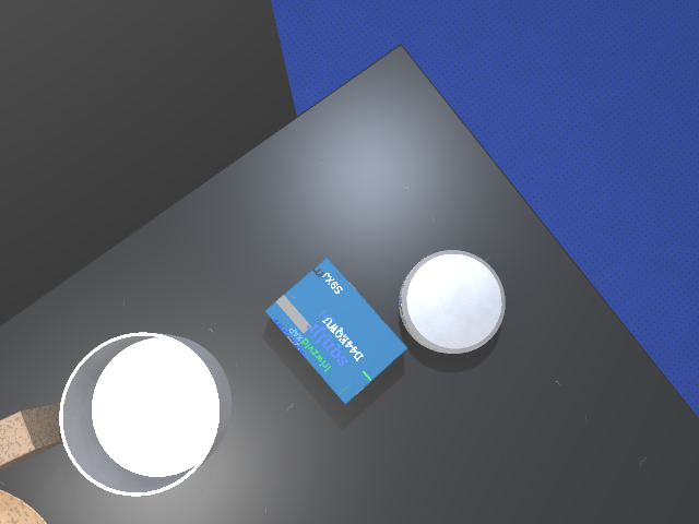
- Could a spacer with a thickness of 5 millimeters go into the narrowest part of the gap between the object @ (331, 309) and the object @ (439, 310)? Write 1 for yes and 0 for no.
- 1
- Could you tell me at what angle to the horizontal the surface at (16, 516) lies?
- 23°.
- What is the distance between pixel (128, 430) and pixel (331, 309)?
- 201 millimeters.
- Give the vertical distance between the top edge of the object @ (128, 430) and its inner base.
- 51 millimeters.
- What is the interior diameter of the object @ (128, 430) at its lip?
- 117 millimeters.
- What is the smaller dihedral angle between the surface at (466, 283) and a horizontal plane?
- 0°.
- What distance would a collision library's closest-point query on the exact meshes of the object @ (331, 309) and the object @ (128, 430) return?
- 60 millimeters.
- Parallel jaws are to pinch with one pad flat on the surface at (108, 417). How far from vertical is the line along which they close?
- 0°.
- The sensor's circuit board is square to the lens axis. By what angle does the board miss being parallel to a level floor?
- 8°.
